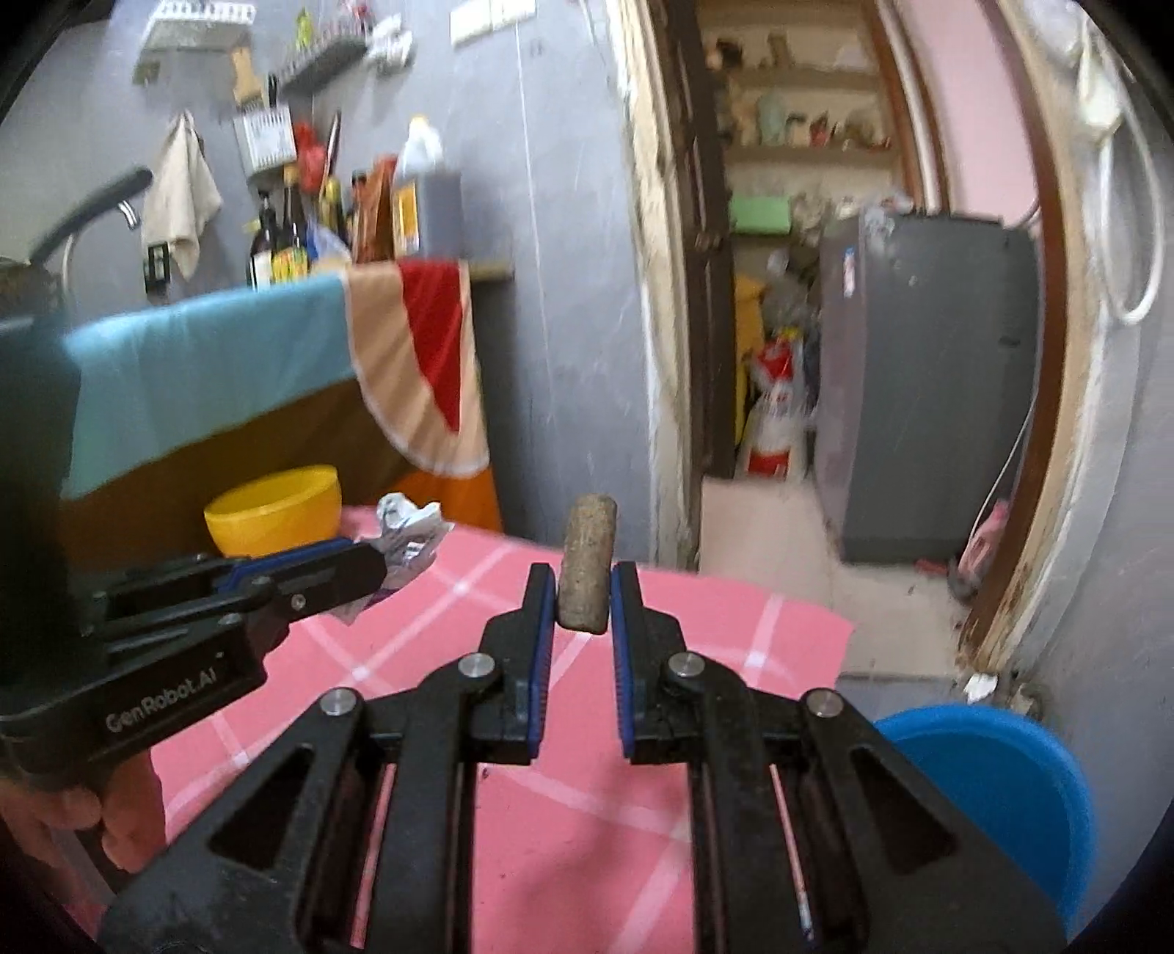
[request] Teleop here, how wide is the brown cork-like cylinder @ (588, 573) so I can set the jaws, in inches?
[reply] To grasp the brown cork-like cylinder @ (588, 573), the gripper must open about 0.5 in.
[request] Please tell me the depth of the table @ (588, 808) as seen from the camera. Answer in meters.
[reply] In camera coordinates, the table @ (588, 808) has a depth of 0.148 m.
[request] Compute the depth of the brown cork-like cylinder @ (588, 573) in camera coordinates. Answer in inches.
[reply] From where the picture was taken, the brown cork-like cylinder @ (588, 573) is about 4.5 in away.
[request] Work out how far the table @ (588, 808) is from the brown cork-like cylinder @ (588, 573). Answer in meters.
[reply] The segment joining the table @ (588, 808) and the brown cork-like cylinder @ (588, 573) has a length of 0.120 m.
